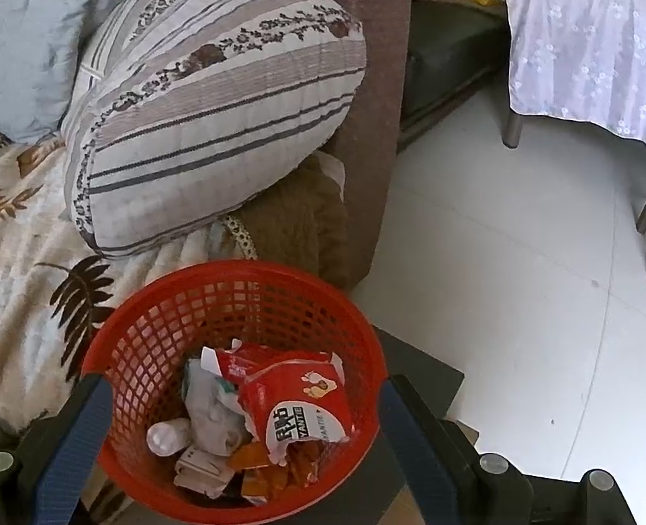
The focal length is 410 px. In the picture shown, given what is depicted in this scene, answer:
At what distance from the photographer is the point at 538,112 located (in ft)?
4.401

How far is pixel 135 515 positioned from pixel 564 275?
3.694 feet

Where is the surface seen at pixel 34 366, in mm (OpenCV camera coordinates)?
(-231, 87, 268)

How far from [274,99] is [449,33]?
1261 mm

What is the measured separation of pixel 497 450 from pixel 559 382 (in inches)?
8.82

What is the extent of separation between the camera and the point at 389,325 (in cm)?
85.4

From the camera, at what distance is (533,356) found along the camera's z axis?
2.623 feet

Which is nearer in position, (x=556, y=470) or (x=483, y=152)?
(x=556, y=470)

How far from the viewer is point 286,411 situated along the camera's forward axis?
0.820 ft

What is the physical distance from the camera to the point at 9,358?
261 mm

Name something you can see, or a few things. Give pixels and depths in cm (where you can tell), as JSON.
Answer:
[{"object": "dark low box", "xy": [421, 373]}, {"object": "red mesh trash basket", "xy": [146, 340]}, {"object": "small white bottle", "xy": [167, 437], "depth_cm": 30.3}, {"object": "tiled floor", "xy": [555, 306], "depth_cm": 90.2}, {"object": "red snack bag", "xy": [300, 400], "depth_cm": 26.0}, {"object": "striped pillow", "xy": [213, 105], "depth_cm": 29.2}]

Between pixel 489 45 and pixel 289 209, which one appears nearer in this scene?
pixel 289 209

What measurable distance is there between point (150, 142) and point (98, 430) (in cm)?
24.8

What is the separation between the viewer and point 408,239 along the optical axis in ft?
3.447

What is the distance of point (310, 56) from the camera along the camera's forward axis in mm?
308

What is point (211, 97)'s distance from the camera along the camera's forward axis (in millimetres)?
290

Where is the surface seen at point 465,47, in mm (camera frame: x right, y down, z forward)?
(537, -746, 1260)

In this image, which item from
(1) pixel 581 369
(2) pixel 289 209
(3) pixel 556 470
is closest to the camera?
(2) pixel 289 209
